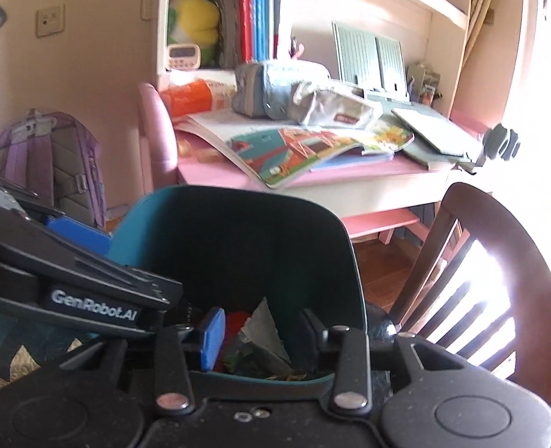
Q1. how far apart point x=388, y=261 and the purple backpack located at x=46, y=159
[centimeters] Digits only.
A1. 145.0

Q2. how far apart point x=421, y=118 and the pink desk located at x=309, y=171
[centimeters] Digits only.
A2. 46.4

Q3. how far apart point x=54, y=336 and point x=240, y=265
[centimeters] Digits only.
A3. 48.4

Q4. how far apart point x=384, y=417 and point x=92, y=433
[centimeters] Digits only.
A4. 5.7

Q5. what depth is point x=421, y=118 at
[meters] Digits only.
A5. 0.675

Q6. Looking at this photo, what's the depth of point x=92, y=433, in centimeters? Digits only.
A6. 3.8

